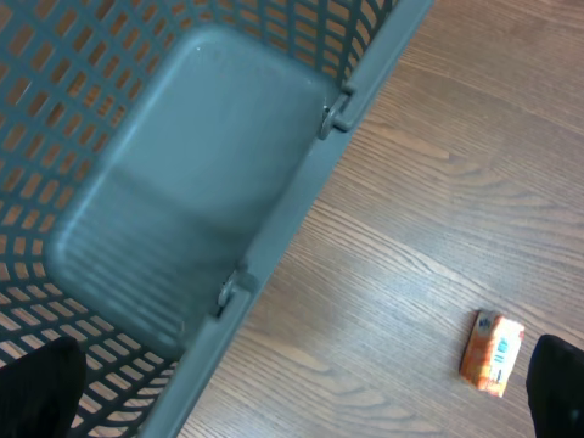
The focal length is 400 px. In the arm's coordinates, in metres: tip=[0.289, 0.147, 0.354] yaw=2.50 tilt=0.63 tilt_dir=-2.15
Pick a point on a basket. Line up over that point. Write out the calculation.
Basket: at (129, 132)
Where the gripper would land: (309, 304)
Gap right in the image: about -0.215 m
Gap up in the image: about 0.200 m
Image right, in the arm's axes = (cos(yaw), sin(yaw)) = (cos(2.50), sin(2.50)) = (-0.801, 0.598)
Image up, in the arm's axes = (-sin(yaw), cos(yaw)) = (-0.598, -0.801)
Move = gap right * image right + gap up * image up = -0.215 * (-0.801, 0.598) + 0.200 * (-0.598, -0.801) = (0.053, -0.289) m
New position = tip + move = (0.289, 0.147) + (0.053, -0.289) = (0.342, -0.142) m
Distance to move = sqrt(0.053^2 + (-0.289)^2) = 0.294 m
Lined up before the move (within 0.02 m)? 0.294 >= 0.02, so no
